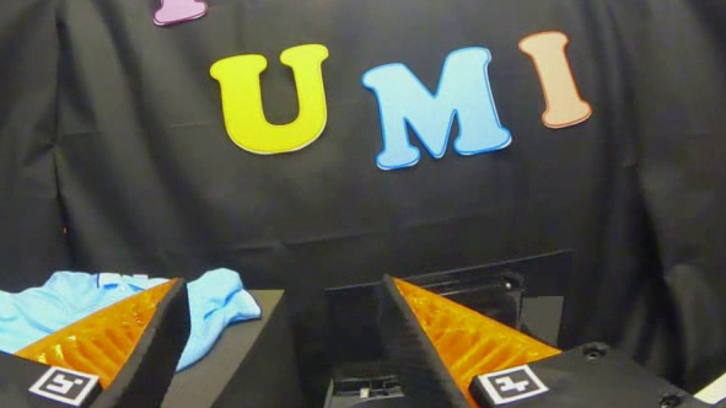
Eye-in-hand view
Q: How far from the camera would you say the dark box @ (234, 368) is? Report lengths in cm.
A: approximately 35.2cm
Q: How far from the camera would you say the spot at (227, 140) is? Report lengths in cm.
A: approximately 102.1cm
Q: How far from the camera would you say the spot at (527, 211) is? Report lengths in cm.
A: approximately 103.6cm
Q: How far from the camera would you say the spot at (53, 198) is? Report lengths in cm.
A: approximately 85.8cm
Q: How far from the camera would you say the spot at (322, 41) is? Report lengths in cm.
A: approximately 101.6cm
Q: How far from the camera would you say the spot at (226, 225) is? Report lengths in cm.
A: approximately 103.3cm
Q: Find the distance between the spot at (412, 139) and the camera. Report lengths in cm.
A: approximately 102.3cm
